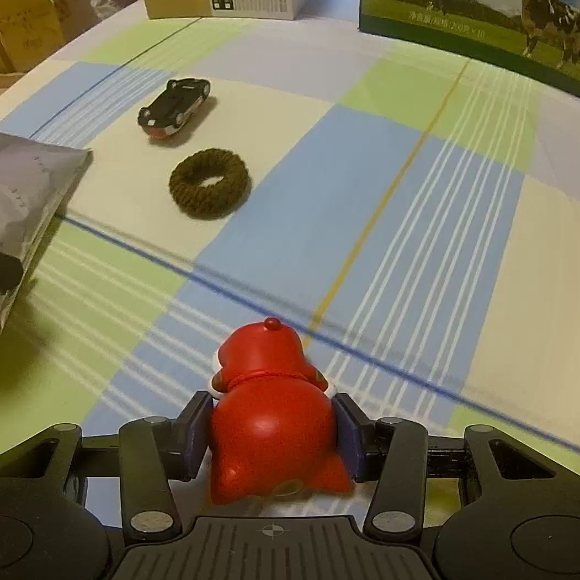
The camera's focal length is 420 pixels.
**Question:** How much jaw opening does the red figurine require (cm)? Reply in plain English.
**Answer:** Close to 3.6 centimetres.

